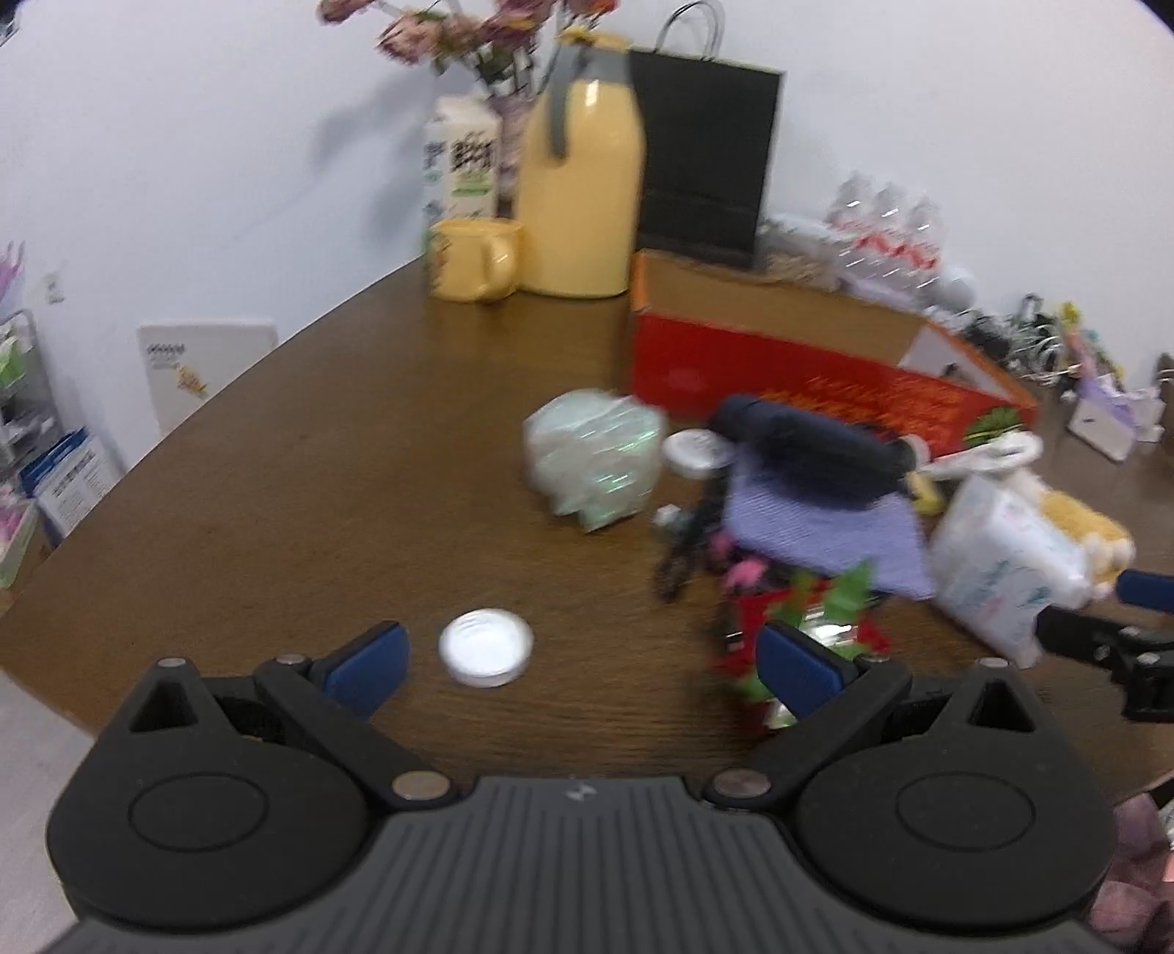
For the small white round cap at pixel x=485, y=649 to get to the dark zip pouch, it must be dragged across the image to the right.
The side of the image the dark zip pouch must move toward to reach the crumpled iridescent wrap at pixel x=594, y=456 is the left.
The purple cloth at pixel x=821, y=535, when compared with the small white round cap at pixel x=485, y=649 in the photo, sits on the right.
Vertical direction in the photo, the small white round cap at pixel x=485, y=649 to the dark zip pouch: up.
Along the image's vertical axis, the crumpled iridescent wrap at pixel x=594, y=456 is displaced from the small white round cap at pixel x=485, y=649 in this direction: up.
